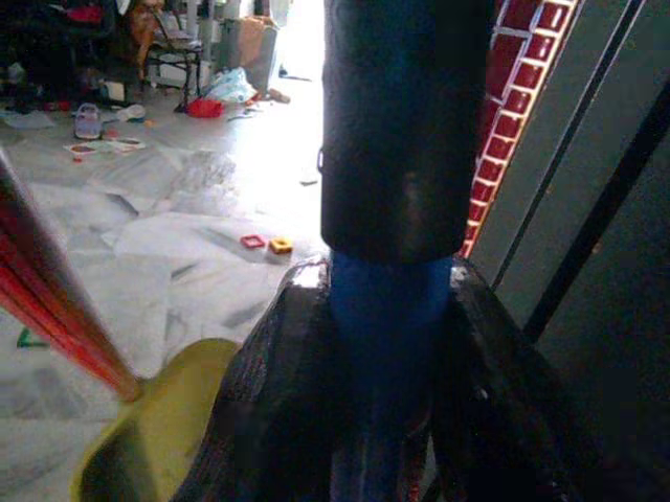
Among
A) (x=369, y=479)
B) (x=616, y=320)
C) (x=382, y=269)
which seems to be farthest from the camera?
(x=616, y=320)

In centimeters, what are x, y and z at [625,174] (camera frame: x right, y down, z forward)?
(22.5, -5.6, 33.0)

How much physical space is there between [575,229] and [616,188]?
4.6 cm

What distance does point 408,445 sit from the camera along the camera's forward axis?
0.263 ft

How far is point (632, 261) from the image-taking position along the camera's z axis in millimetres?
349

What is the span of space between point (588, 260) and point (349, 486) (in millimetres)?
364

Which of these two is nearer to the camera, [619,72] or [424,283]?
[424,283]

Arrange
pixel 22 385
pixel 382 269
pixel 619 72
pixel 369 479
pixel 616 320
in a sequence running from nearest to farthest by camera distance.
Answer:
pixel 382 269
pixel 369 479
pixel 619 72
pixel 616 320
pixel 22 385

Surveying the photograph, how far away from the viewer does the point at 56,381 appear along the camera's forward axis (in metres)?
0.908

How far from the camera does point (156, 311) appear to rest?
1.139 meters

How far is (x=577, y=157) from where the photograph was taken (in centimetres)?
33.8

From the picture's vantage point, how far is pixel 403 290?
0.063 metres

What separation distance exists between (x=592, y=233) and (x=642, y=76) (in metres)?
0.126

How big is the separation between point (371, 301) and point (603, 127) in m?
0.337

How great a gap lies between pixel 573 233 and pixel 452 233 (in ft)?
1.186

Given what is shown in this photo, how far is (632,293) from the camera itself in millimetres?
356

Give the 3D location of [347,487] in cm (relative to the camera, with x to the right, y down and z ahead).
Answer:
(0.2, 4.8, 8.4)

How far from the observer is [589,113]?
1.047 ft

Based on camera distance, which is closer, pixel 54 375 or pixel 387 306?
pixel 387 306

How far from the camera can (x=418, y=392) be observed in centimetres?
7.4

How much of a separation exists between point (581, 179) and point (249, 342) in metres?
0.357

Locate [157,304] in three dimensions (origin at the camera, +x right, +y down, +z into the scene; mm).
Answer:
(-480, 160, 1159)
